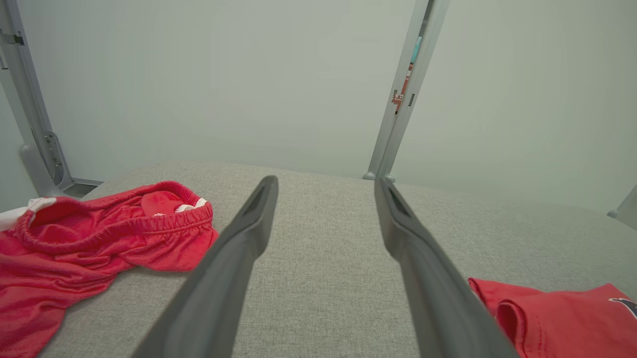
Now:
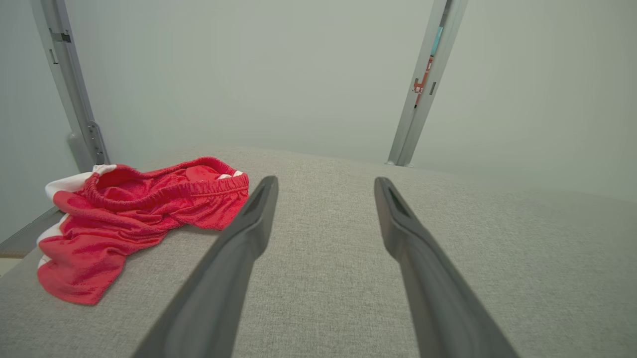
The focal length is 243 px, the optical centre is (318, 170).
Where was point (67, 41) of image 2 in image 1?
[21, 43]
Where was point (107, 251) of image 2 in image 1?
[40, 307]
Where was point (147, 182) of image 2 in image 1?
[95, 214]
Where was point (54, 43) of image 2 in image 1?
[4, 45]
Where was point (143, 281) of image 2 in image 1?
[84, 340]
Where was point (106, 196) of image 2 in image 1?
[42, 237]
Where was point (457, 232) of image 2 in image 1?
hidden
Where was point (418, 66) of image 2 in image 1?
[397, 75]
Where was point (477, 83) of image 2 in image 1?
[455, 95]
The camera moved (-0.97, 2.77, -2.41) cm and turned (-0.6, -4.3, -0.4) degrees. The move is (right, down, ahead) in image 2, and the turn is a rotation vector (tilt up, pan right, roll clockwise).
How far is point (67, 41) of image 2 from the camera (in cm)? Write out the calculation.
Match in image 1: (21, 43)
Lens distortion: too large to triangulate
Depth ≈ 63.6 cm
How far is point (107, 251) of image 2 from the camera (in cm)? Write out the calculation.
Match in image 1: (40, 307)
Lens distortion: too large to triangulate
Depth ≈ 20.4 cm
